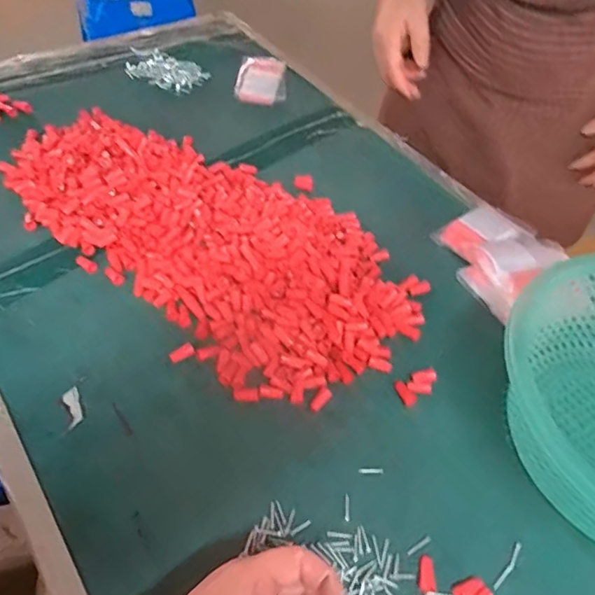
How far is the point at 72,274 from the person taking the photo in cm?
56.8

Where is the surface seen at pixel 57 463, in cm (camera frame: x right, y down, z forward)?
(-19.4, 13.4, 43.2)

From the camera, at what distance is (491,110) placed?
74.1 cm

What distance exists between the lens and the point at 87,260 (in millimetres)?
574

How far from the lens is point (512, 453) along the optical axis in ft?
1.523

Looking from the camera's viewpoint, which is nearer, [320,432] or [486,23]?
[320,432]

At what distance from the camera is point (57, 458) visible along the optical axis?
17.12 inches

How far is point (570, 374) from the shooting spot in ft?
1.715

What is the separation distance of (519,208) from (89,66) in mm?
741

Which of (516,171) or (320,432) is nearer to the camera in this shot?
(320,432)

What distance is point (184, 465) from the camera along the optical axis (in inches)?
17.37

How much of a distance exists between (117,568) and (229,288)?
0.264 meters

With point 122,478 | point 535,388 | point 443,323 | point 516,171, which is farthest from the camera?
point 516,171

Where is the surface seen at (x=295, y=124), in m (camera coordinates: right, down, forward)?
(-0.003, -0.254, 0.783)

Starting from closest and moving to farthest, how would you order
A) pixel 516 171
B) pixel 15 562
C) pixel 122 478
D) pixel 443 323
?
pixel 122 478 < pixel 443 323 < pixel 516 171 < pixel 15 562

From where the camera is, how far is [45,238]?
60.2 centimetres

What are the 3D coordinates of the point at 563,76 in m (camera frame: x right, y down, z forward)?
(0.345, -0.286, 0.692)

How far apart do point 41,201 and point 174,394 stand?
1.004 ft

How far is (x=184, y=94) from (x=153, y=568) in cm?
67.1

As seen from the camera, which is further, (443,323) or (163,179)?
(163,179)

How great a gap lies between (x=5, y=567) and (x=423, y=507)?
0.987 meters

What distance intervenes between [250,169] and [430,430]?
1.330 ft

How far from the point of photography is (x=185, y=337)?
20.49 inches
